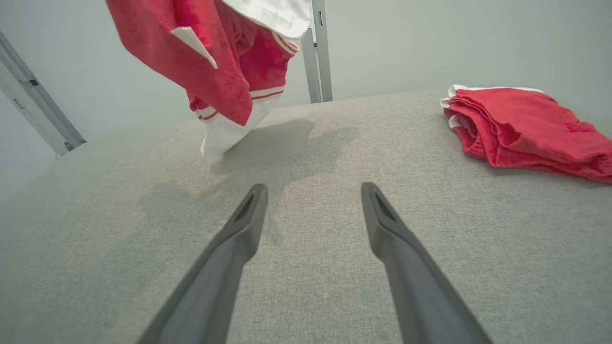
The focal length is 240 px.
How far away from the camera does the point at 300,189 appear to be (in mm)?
280

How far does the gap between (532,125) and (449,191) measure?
12.5 cm

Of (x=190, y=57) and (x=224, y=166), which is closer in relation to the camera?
(x=190, y=57)

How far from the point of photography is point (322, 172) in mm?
298

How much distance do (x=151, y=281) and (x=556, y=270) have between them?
0.359 metres

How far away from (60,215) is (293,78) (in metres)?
0.651

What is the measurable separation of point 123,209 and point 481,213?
0.421 meters

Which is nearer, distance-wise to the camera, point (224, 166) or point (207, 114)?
point (207, 114)

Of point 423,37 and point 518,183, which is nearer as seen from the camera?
point 518,183

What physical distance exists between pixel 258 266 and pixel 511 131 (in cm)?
28.3

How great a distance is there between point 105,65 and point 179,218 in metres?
0.824

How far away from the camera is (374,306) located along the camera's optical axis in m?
0.185

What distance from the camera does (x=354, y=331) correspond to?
0.177m

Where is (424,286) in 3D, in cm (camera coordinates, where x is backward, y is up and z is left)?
(-6.2, -3.1, -3.2)

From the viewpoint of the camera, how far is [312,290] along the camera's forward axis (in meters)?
0.200

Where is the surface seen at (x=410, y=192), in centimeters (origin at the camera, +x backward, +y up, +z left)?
(-25.3, -2.3, -11.2)

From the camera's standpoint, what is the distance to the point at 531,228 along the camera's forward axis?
0.673 feet

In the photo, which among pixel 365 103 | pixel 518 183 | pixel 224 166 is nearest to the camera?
pixel 518 183

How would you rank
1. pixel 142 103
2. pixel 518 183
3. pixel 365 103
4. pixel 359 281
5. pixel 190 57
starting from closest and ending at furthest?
pixel 190 57
pixel 359 281
pixel 518 183
pixel 365 103
pixel 142 103

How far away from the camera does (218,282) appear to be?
64 mm

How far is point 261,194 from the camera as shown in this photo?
10.0 cm

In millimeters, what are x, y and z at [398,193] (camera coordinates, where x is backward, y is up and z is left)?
(-255, -24, -100)

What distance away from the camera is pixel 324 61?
2.395ft
